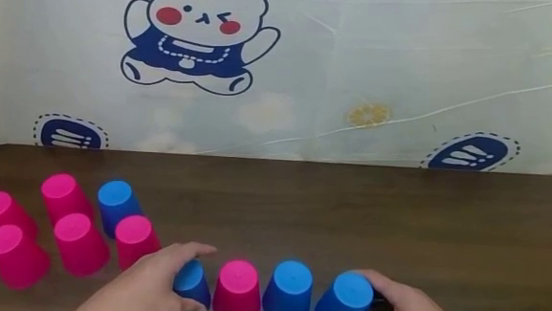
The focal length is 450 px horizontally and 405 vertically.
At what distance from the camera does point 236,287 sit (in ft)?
1.646

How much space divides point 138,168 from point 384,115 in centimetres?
39.5

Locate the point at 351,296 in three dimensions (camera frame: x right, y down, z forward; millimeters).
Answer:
(80, 167, 517)

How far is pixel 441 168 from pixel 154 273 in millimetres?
537

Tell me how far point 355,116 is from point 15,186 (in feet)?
1.684

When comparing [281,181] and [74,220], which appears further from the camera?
[281,181]

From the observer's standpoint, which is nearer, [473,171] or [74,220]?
[74,220]

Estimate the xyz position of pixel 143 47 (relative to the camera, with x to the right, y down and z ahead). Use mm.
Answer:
(-166, -150, 540)

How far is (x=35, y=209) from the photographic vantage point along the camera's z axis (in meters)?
0.627

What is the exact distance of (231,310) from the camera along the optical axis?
56.3 centimetres

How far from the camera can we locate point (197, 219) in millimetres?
665

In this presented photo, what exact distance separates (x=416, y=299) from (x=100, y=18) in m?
0.492

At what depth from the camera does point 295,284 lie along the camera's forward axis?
51.9cm

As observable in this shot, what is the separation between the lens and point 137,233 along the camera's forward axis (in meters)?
0.543

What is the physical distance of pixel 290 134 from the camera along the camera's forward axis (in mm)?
696

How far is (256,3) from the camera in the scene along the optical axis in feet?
1.598

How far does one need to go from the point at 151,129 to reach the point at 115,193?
0.155 metres

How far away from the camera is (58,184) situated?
576 millimetres

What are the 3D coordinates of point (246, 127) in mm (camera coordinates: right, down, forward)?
(-46, -48, 683)

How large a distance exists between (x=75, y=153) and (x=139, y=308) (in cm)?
42.9
